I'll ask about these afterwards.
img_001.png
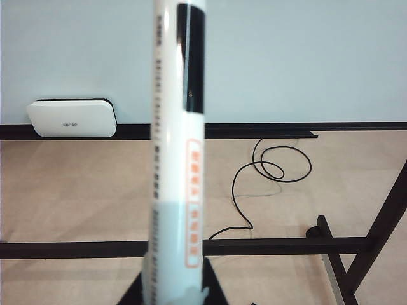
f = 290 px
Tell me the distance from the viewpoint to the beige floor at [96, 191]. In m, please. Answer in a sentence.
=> The depth is 1.33 m.
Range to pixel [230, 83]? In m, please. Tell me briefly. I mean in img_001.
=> 0.44 m.
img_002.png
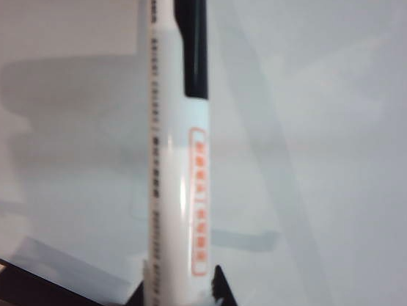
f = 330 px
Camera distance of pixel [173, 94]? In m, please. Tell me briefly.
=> Depth: 0.09 m.
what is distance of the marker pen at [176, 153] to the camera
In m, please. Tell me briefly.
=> Roughly 0.09 m from the viewpoint.
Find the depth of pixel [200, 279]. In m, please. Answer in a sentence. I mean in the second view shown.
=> The camera is 0.09 m from pixel [200, 279].
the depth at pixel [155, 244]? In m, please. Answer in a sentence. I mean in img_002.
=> That's 0.09 m.
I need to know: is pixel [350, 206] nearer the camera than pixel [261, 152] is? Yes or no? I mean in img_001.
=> Yes
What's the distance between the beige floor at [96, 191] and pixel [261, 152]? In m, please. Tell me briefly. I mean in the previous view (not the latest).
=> Roughly 0.83 m in a straight line.
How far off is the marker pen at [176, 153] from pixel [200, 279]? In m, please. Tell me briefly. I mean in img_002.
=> Roughly 0.03 m in a straight line.
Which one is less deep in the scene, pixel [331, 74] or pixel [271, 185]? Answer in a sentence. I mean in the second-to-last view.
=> Pixel [331, 74] sits closer.
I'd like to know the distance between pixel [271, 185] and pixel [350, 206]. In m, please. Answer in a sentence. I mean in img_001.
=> I get 0.33 m.
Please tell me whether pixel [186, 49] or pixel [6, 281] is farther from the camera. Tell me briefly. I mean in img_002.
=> pixel [6, 281]
